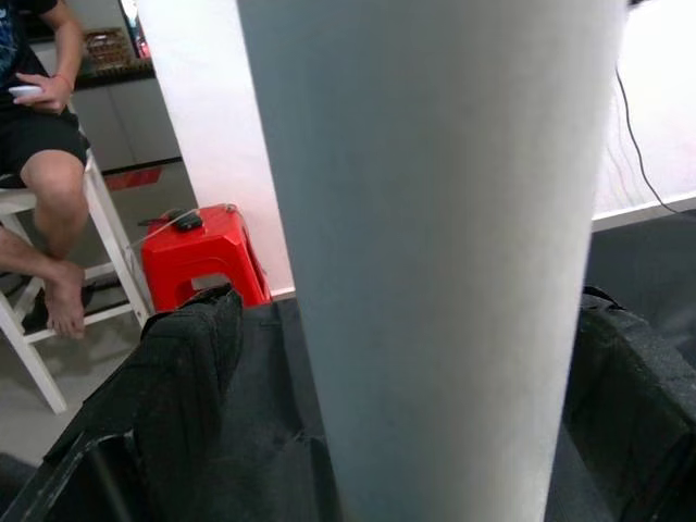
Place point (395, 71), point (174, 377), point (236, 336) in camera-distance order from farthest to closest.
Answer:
point (236, 336)
point (174, 377)
point (395, 71)

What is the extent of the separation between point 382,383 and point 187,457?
0.037 m

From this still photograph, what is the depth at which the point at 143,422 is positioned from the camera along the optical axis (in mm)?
63

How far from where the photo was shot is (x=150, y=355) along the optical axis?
0.073m

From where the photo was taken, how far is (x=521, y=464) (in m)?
0.066

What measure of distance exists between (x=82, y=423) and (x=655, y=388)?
0.082 metres

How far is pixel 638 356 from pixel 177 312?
0.083 metres

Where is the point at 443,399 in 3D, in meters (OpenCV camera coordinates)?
(0.013, 0.020, 0.061)

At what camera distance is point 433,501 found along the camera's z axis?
67mm

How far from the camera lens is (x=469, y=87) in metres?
0.042

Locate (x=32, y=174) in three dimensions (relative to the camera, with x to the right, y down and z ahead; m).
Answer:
(-0.785, -0.203, 1.081)

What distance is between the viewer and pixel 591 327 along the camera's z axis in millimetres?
78

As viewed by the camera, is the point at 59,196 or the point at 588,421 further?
the point at 59,196

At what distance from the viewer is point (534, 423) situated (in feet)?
0.204

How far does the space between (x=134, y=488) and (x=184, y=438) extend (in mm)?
11

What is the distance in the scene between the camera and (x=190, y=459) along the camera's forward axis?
0.073m

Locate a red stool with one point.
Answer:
[211, 255]

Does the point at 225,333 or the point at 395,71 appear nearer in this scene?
the point at 395,71

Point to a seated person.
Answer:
(45, 119)
